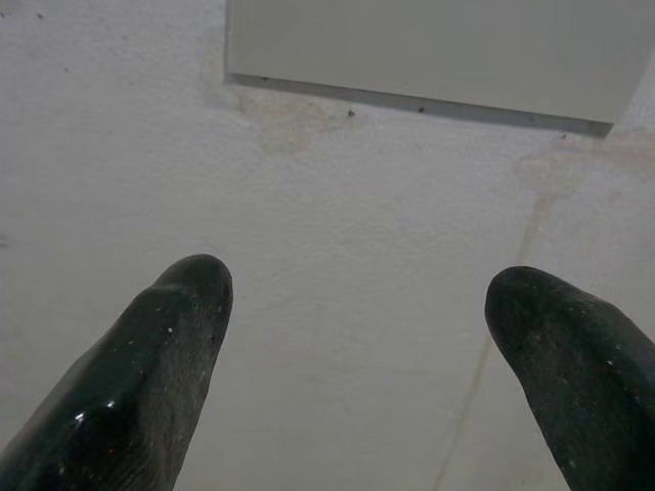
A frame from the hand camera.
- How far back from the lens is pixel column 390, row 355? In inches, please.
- about 16.8 in
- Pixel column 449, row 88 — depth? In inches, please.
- about 11.6 in
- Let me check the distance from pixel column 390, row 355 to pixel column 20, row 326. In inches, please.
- about 14.3 in
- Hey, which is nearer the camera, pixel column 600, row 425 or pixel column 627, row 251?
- pixel column 600, row 425
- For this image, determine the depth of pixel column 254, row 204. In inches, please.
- about 13.3 in
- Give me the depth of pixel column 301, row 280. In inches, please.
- about 14.9 in
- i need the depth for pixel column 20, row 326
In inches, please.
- about 15.6 in
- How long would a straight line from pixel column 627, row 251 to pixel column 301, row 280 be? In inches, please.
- about 11.7 in
